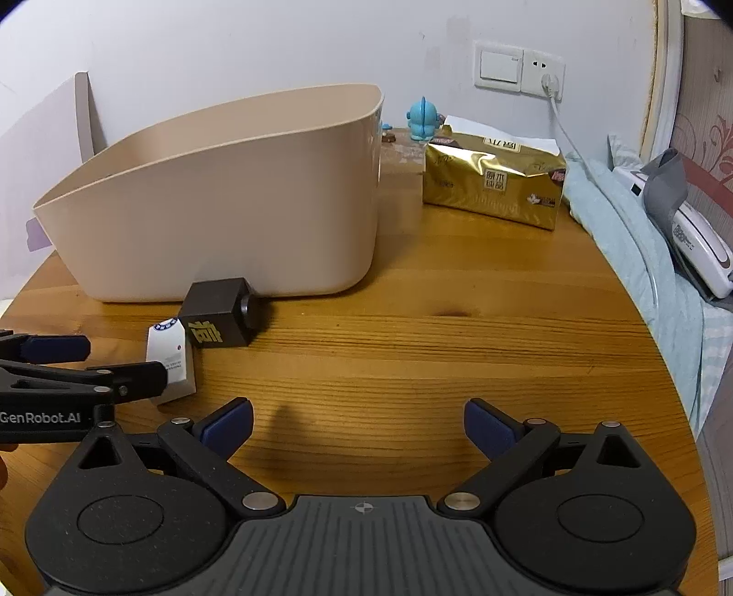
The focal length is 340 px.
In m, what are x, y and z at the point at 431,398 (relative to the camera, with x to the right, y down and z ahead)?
(0.036, 0.041, 0.179)

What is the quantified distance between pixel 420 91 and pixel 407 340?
510 mm

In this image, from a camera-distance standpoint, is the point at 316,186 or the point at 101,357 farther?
the point at 101,357

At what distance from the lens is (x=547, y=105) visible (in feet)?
1.563

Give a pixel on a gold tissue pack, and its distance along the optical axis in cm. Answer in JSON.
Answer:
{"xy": [495, 184], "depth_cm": 27.2}

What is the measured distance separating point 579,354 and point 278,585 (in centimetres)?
21.5

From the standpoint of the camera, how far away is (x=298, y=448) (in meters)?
0.163

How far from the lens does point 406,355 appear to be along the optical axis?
0.199 m

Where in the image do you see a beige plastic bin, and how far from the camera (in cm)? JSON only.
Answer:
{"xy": [220, 211], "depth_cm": 17.1}

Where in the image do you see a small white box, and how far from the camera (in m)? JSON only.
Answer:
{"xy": [168, 353], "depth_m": 0.190}

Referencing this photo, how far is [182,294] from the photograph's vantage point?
22.6 cm

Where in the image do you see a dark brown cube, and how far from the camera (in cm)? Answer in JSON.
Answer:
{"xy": [218, 319], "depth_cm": 19.2}

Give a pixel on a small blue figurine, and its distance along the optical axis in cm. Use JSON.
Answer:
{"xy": [424, 119], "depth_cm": 45.5}

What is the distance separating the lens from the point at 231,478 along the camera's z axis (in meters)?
0.063

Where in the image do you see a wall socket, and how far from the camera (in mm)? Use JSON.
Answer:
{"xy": [538, 74], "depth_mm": 432}

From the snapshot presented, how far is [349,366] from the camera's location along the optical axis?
19.7 centimetres

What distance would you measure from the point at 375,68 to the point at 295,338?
0.517m

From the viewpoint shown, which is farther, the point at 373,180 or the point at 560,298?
the point at 560,298

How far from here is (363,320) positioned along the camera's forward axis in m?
0.221

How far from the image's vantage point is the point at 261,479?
152 mm

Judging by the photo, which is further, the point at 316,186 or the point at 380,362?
the point at 380,362

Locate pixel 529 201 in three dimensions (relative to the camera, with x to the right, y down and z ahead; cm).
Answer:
(15.0, -10.9, 27.1)

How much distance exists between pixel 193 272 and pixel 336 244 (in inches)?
3.95
